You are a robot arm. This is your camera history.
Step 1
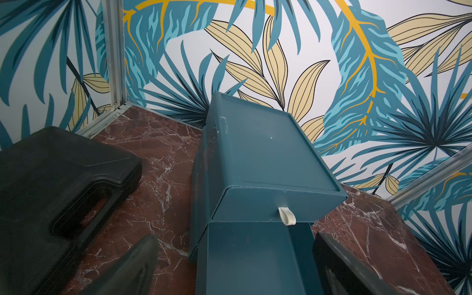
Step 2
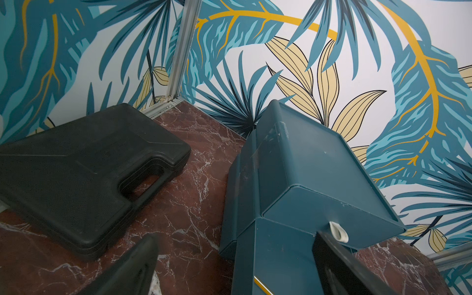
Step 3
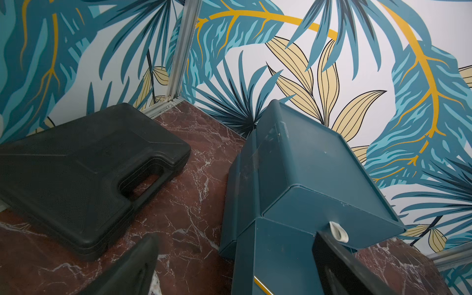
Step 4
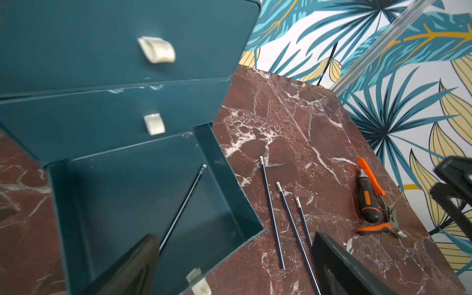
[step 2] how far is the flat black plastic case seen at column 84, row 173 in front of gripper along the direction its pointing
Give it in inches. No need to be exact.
The flat black plastic case seen at column 84, row 173: 5 in.
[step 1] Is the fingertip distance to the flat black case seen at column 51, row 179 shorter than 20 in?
Yes
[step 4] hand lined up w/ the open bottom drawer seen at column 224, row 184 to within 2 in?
No
